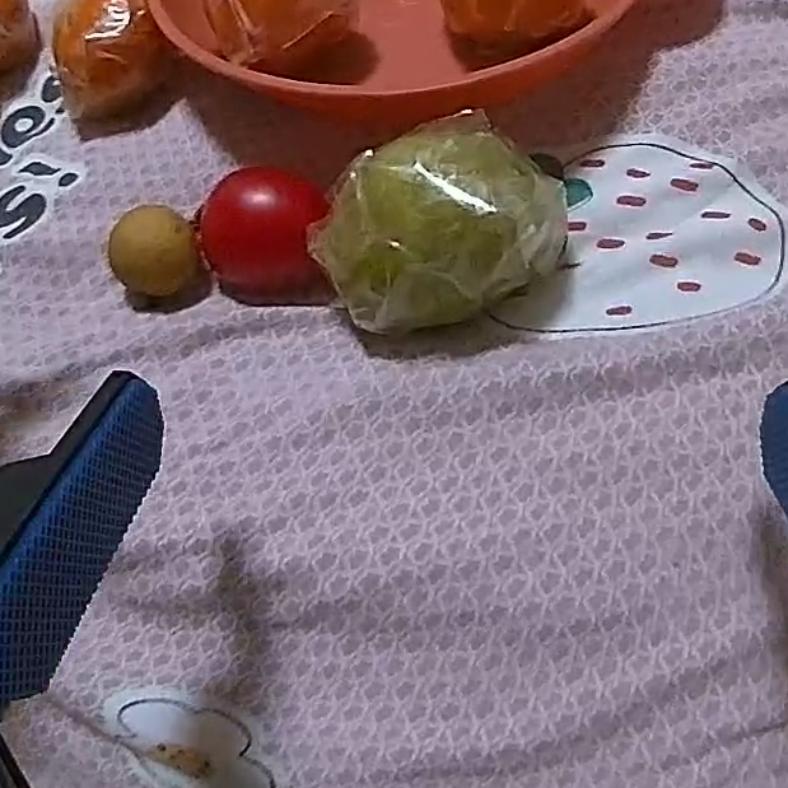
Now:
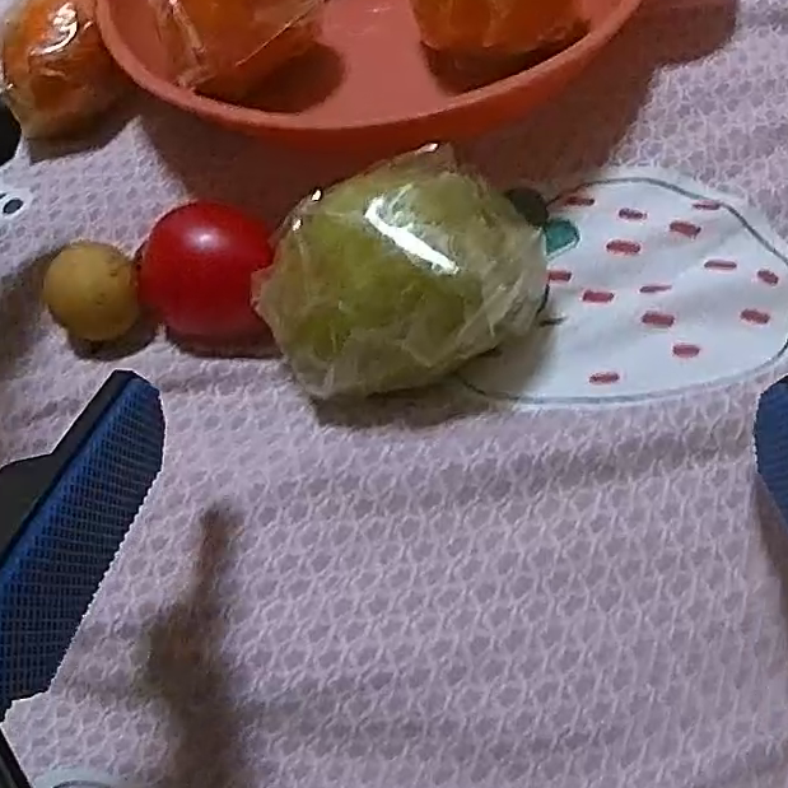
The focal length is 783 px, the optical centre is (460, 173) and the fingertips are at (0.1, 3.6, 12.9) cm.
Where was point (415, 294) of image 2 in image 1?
[460, 232]
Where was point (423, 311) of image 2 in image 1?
[466, 247]
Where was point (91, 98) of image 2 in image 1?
[140, 81]
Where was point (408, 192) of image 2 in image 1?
[450, 148]
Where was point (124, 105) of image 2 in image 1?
[170, 87]
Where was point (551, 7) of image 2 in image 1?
out of view
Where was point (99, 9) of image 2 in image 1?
out of view
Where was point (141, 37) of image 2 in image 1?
[192, 23]
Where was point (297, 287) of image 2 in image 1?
[353, 230]
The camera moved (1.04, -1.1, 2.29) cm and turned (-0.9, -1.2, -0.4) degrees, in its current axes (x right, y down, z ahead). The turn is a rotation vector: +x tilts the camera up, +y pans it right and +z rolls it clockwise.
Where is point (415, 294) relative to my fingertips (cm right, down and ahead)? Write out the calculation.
In image 1: (460, 232)
Lens distortion: small
With the camera's turn undone = (460, 232) rotated by (0.9, 1.2, 0.4) degrees = (476, 220)
Shift in y = 220 − 294 = -74 px
Pixels from centre = 220 − 173 = 47 px
Depth = (focal length × move down − pixels from centre × move ahead) / shift = (783 × (-1.1) − 47 × 2.29) / (-74) = (-861.3 − 107.63) / (-74) = -968.93 / (-74) = 13.1 cm
Right of the camera = (x − centre x) × depth / focal length = (415 − 460) × 13.1 / 783 = -0.8 cm
Down from the camera = (y − centre y) × depth / focal length = (294 − 173) × 13.1 / 783 = 2.0 cm
Offset = (right, down, depth) − fingertips = (-0.8, 2.0, 13.1) − (0.1, 3.6, 12.9) = (-0.9, -1.6, 0.2) cm
Would the fingertips close on that exact spot? maybe
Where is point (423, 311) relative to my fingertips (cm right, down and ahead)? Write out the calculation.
In image 1: (466, 247)
Lens distortion: small
With the camera's turn undone = (466, 247) rotated by (0.9, 1.2, 0.4) degrees = (482, 235)
Shift in y = 235 − 311 = -76 px
Pixels from centre = 235 − 173 = 62 px
Depth = (focal length × move down − pixels from centre × move ahead) / shift = (783 × (-1.1) − 62 × 2.29) / (-76) = (-861.3 − 141.98) / (-76) = -1003.28 / (-76) = 13.2 cm
Right of the camera = (x − centre x) × depth / focal length = (423 − 460) × 13.2 / 783 = -0.6 cm
Down from the camera = (y − centre y) × depth / focal length = (311 − 173) × 13.2 / 783 = 2.3 cm
Offset = (right, down, depth) − fingertips = (-0.6, 2.3, 13.2) − (0.1, 3.6, 12.9) = (-0.7, -1.3, 0.3) cm
Would the fingertips close on that exact spot? maybe
